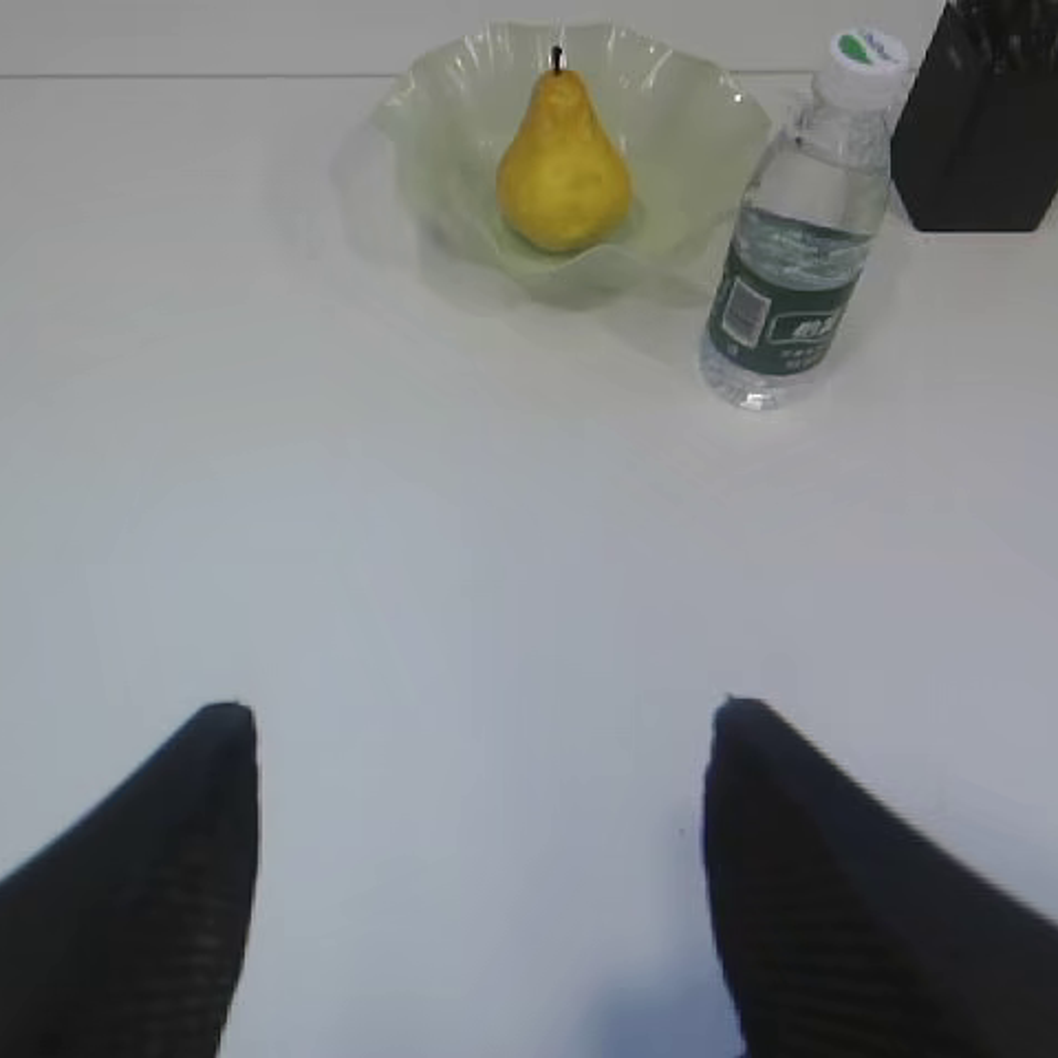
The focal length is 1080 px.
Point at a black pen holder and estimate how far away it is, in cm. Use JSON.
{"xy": [1006, 113], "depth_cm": 57.2}
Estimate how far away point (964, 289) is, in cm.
60.8
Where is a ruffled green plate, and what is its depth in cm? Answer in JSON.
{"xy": [428, 133], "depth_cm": 62.5}
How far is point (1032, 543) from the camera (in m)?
0.501
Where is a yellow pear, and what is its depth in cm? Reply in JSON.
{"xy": [565, 168], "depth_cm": 56.9}
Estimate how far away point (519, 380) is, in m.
0.556
